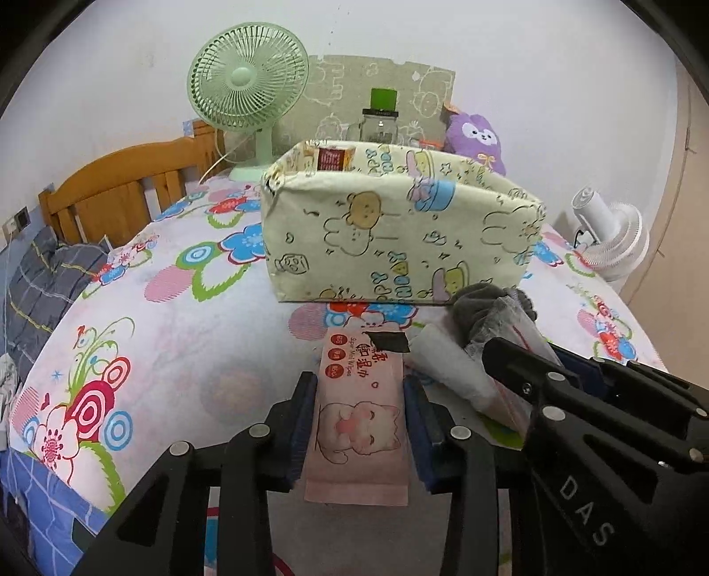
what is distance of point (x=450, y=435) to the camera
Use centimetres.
7 centimeters

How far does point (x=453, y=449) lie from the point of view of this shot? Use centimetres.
7 centimeters

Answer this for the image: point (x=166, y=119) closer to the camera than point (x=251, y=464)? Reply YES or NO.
NO

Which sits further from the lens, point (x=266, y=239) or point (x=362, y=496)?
Point (x=266, y=239)

